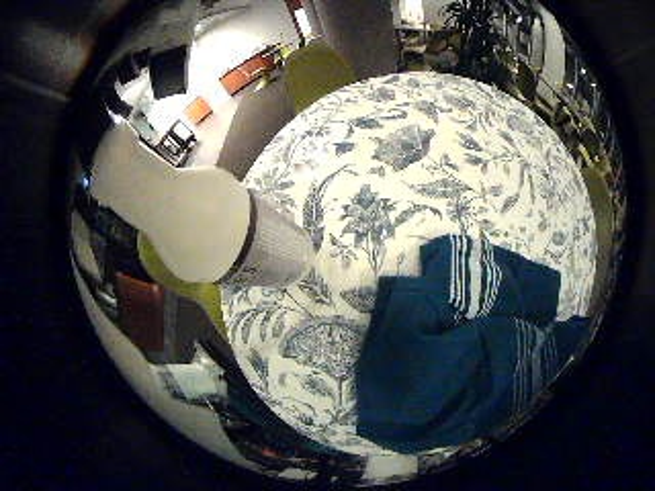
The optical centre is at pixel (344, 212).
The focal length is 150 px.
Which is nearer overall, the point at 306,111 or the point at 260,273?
the point at 260,273

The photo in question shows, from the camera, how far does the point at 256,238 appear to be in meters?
0.088

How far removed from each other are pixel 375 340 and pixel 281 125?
7.496 ft

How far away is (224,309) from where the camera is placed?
0.545ft

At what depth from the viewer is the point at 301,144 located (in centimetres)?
27.8

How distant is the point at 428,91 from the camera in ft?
0.975

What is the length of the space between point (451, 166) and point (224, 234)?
0.879 feet

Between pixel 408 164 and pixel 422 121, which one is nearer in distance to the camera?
pixel 408 164

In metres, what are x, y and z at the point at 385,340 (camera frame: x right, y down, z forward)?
(0.033, 0.119, 0.106)

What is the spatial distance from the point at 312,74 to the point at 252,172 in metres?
0.905

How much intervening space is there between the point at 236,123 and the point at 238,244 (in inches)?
135.13

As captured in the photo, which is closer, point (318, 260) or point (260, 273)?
point (260, 273)

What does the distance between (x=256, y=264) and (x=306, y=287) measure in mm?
95

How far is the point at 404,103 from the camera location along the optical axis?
283mm

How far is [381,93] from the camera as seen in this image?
0.315 metres

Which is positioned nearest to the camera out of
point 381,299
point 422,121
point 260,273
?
point 260,273

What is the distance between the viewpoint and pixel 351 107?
0.999ft

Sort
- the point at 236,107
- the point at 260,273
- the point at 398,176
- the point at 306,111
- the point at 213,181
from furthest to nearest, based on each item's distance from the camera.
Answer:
the point at 236,107, the point at 306,111, the point at 398,176, the point at 260,273, the point at 213,181

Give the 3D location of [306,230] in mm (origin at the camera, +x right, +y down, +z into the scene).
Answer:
(-56, 32, 200)

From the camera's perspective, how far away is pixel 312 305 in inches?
6.17

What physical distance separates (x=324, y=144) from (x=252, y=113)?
3111 millimetres

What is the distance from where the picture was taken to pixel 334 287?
162 mm

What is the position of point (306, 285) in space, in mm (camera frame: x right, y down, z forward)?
(-51, 95, 169)
